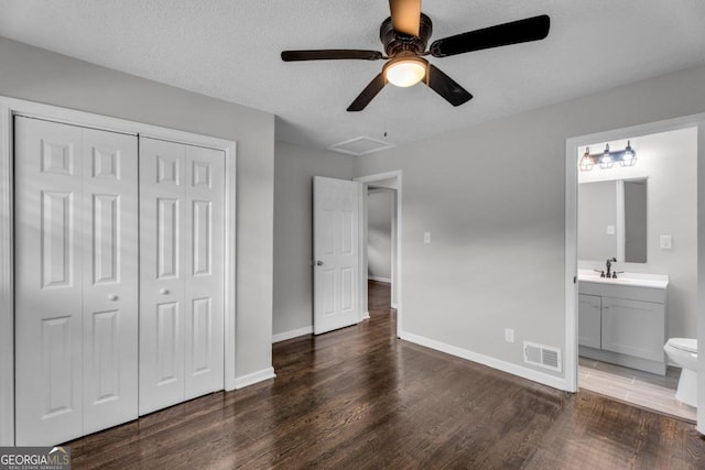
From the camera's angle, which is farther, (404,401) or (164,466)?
(404,401)

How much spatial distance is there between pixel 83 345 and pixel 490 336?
333cm

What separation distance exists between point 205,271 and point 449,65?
2.37 meters

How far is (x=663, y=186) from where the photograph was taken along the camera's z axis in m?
3.26

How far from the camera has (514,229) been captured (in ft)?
9.99

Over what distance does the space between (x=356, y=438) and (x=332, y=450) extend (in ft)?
0.62

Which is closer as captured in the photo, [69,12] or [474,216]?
[69,12]

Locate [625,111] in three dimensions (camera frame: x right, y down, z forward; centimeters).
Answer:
(205, -93, 243)

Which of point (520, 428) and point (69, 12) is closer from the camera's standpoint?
point (69, 12)

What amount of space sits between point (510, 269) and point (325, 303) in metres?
2.28

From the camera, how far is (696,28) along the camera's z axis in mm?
1757

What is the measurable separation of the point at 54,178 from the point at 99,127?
430 millimetres

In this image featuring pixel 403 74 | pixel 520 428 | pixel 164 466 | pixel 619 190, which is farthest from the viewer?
pixel 619 190

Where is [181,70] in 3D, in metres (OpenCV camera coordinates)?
(-1.18, -1.13, 2.23)

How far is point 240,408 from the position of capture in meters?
2.47

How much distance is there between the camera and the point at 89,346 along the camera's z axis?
84.0 inches

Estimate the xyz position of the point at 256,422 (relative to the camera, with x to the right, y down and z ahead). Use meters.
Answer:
(-0.68, 1.33, 2.30)

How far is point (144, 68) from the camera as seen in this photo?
2.19 meters

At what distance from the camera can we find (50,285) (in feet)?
6.57

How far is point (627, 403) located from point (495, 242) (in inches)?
62.4

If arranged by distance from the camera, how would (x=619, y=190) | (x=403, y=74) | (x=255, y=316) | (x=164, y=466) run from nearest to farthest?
1. (x=403, y=74)
2. (x=164, y=466)
3. (x=255, y=316)
4. (x=619, y=190)

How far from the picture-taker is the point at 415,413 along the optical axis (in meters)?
2.40

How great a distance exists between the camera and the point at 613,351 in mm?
3238
